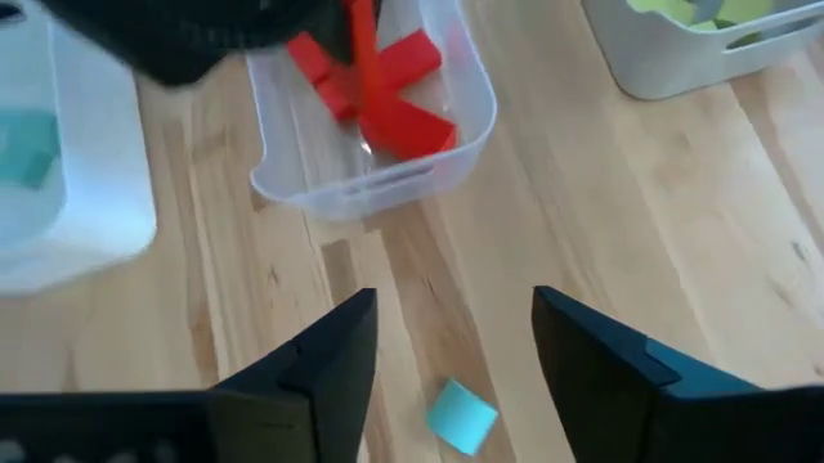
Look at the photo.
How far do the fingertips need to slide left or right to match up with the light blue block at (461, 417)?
Right: 1.4 centimetres
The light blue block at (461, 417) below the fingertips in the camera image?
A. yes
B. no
A
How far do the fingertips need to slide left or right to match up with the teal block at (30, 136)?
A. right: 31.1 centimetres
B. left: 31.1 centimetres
B
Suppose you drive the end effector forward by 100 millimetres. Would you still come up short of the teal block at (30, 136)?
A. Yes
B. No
A
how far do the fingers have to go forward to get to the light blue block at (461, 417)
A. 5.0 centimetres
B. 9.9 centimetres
B
